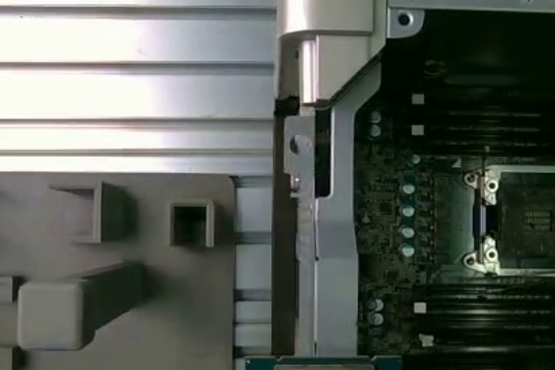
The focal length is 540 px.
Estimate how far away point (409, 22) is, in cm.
21.4
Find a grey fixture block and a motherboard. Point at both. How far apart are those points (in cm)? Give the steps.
Grey fixture block: at (60, 312), depth ~ 22.7 cm
Motherboard: at (496, 284), depth ~ 36.2 cm
Difference across the image ~ 23.7 cm
Depth difference = 36.2 - 22.7 = 13.5 cm
Distance = sqrt(difference across the image**2 + depth difference**2) = sqrt(23.7**2 + 13.5**2) = 27.3 cm
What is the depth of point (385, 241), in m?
0.36
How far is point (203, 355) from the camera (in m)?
0.37
